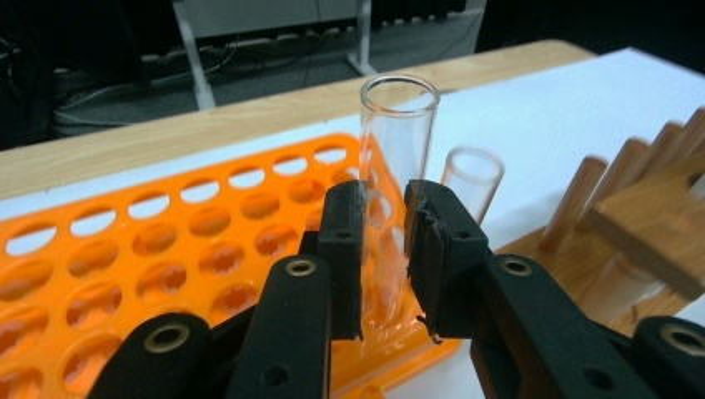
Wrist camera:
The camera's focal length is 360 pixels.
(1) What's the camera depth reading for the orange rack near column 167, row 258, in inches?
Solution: 5.6
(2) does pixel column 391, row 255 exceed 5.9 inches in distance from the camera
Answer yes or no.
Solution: no
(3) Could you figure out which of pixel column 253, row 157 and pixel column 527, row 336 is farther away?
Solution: pixel column 253, row 157
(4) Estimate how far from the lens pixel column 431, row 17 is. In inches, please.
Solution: 89.7
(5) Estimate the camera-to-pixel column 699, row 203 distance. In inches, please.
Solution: 4.6
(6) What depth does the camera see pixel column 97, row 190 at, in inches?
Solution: 9.2
